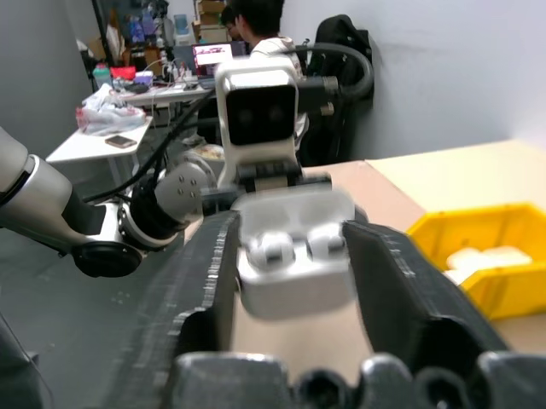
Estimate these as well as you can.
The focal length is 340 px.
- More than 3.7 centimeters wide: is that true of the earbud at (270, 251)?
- No
